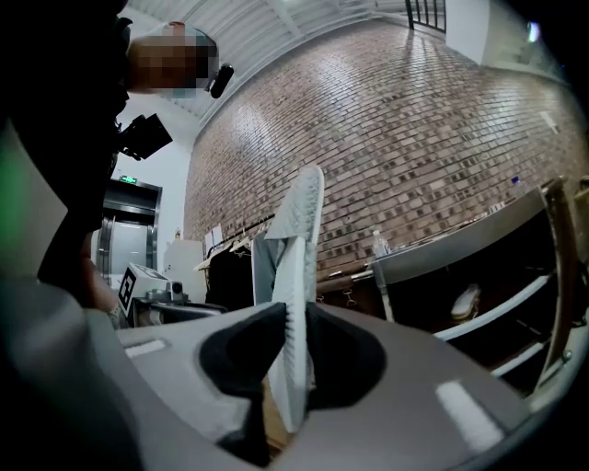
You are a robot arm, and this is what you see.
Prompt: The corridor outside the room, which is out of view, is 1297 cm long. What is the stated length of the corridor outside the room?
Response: The stated length of the corridor is 1297 cm.

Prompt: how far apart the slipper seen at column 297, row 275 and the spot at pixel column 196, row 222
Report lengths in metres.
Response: 2.571

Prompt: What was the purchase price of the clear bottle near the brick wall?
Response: The purchase price of the bottle cannot be determined from the photo.

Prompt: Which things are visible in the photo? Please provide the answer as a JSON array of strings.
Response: ["brick wall", "gripper with black fingertips", "pale textured footwear", "person with a blurred face", "clothes on hangers", "rack", "shoe", "green exit sign", "doorway", "cube with a black and white marker", "white ceiling"]

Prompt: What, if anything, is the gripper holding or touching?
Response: The gripper is holding a pale, textured item that resembles a slipper between its black fingertips.

